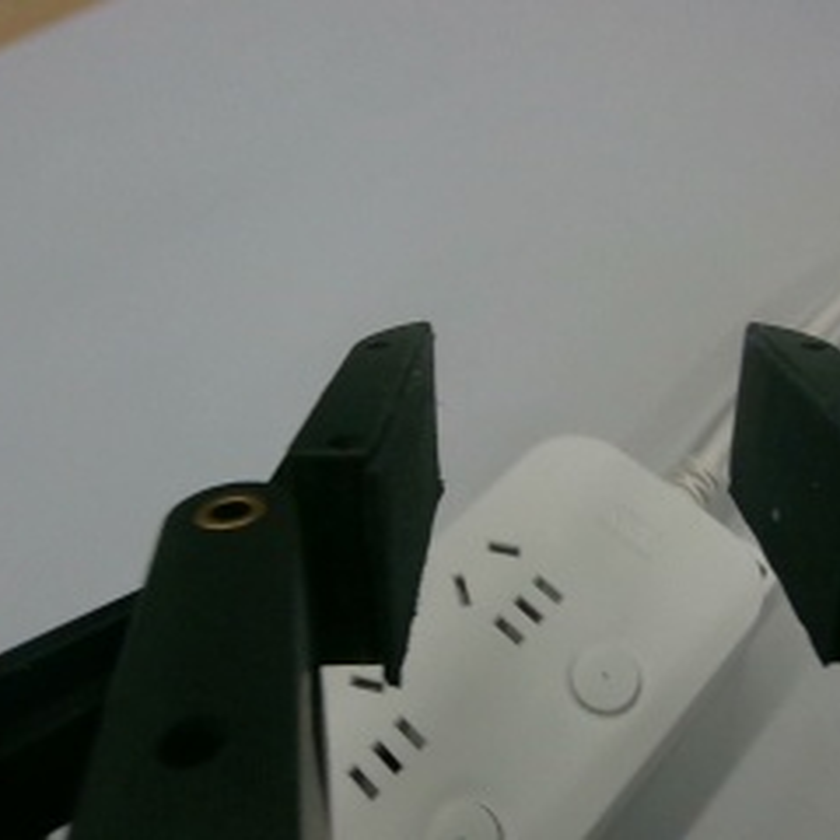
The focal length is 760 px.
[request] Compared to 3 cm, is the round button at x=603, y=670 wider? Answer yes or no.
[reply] No.
